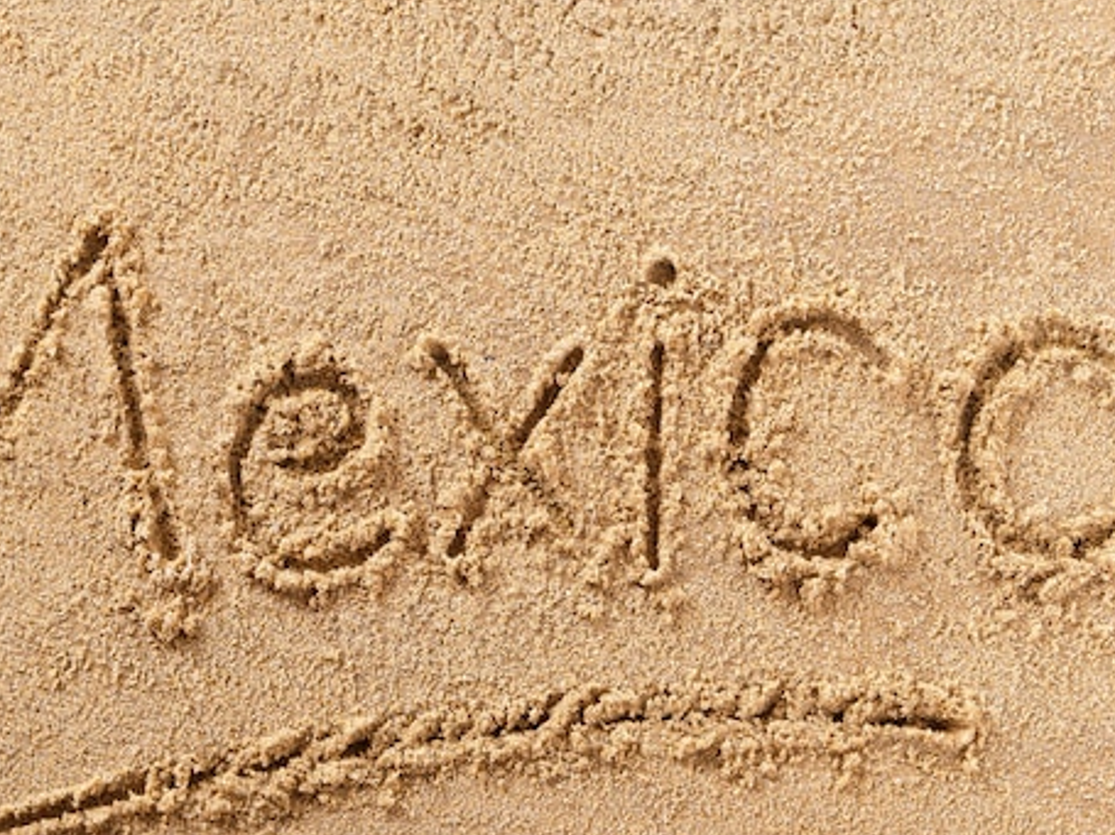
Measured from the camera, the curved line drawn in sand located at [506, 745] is 69 cm away.
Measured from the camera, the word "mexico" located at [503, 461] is 70 cm away.
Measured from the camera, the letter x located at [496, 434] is 70 cm away.
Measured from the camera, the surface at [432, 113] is 72 cm away.
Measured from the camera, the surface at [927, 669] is 70 cm away.
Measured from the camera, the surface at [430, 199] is 72 cm away.
